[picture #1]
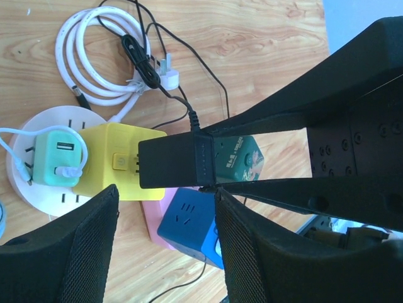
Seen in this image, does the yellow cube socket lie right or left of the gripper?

Left

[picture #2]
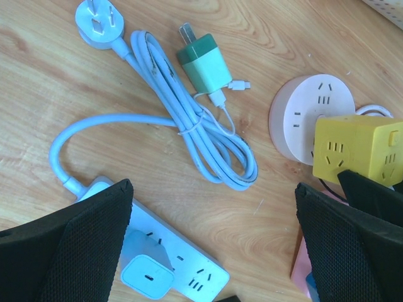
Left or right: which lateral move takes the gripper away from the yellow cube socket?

Left

